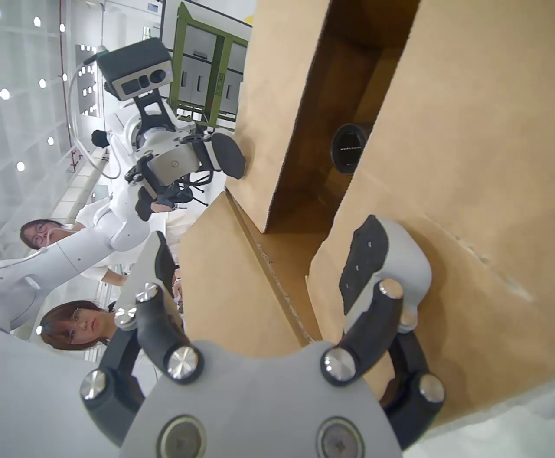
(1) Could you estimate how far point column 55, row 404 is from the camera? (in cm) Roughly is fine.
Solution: 27 centimetres
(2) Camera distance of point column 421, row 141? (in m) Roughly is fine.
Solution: 0.09 metres
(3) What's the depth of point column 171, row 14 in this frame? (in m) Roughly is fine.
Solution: 1.33 metres
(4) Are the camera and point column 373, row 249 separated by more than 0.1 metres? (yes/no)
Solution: No
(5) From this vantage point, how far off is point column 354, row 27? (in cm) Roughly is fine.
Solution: 19 centimetres
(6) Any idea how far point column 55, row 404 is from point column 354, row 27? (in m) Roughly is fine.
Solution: 0.62 metres
